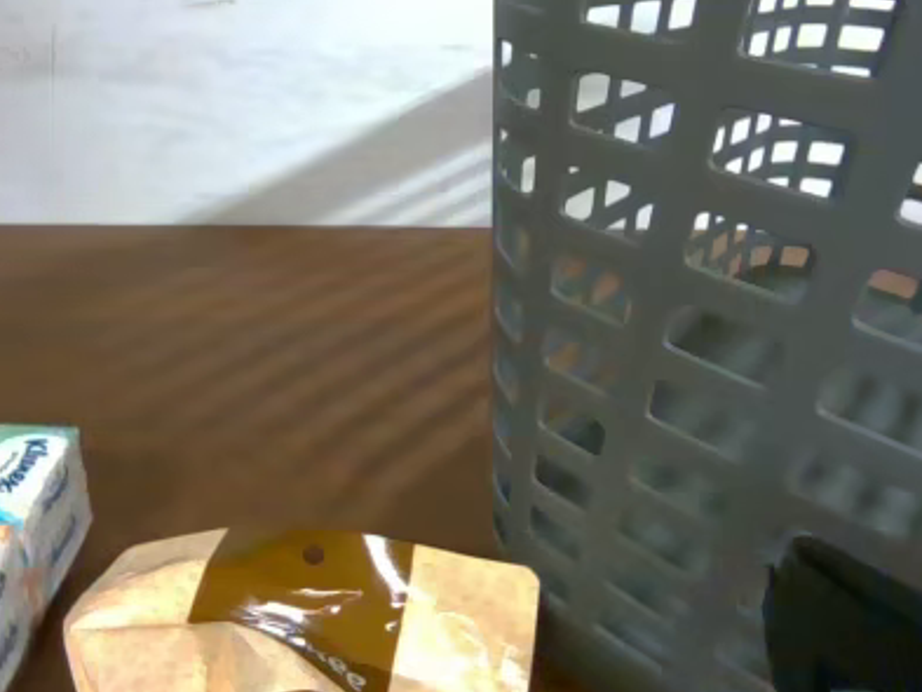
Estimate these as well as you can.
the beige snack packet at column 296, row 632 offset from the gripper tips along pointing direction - 3.9 inches
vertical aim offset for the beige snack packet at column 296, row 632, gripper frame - down: 4.8 inches
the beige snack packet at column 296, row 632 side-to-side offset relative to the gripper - left: 1.3 inches
